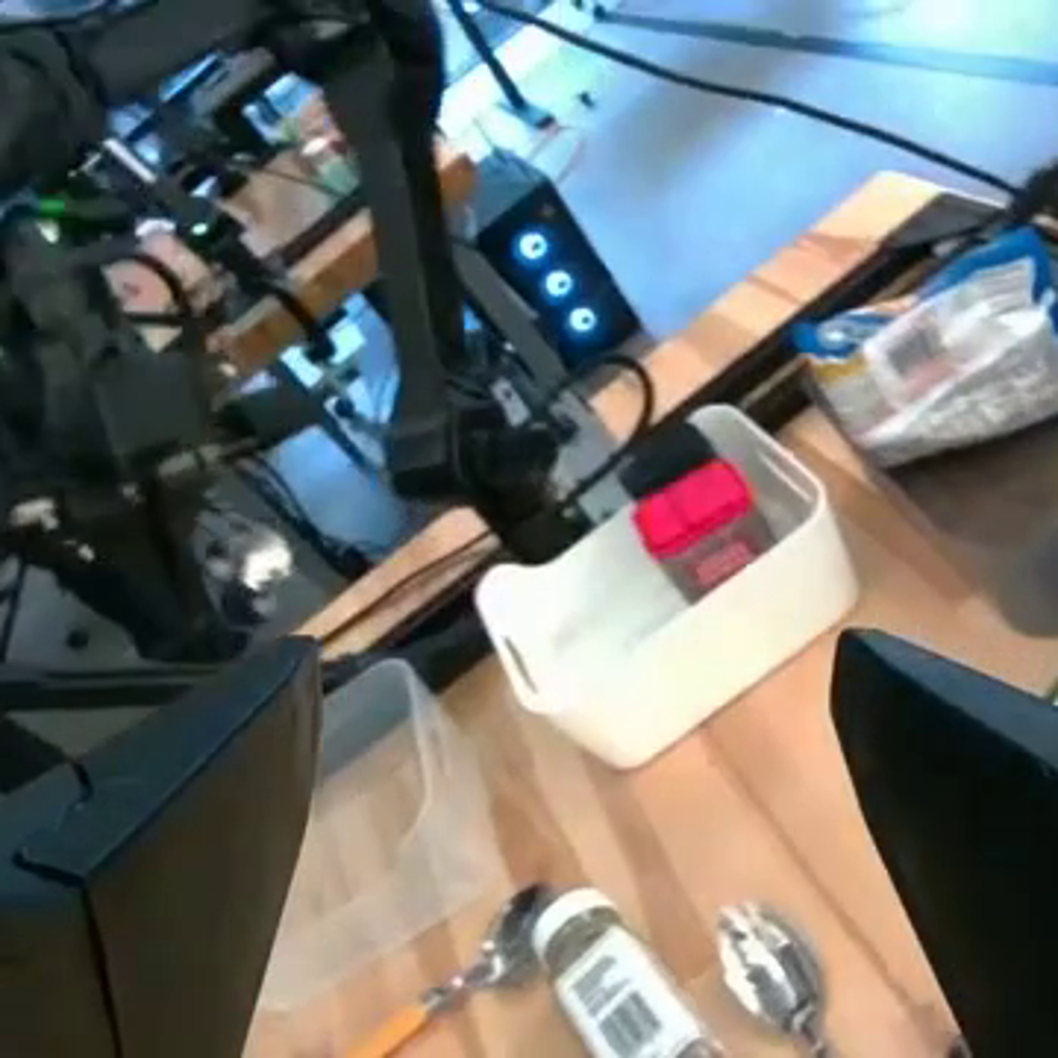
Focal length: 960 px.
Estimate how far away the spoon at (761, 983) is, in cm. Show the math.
Actual size ≈ 4.0 cm
Edges: (729, 989), (822, 973)
Size in pixels = √((822 - 729)² + (989 - 973)²) = 94 px
Depth = focal length × actual size / size in pixels = 960 × 4.0 / 94 = 40.9 cm
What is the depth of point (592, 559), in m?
0.629
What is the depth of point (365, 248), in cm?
154.0
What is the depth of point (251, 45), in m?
0.529
